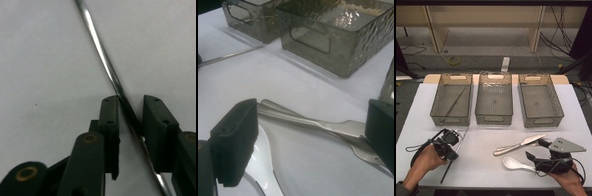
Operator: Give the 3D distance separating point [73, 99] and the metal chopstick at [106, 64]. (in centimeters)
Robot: about 2.9 cm
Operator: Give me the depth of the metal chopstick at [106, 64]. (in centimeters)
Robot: about 10.7 cm
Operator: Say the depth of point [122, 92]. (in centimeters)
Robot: about 10.8 cm
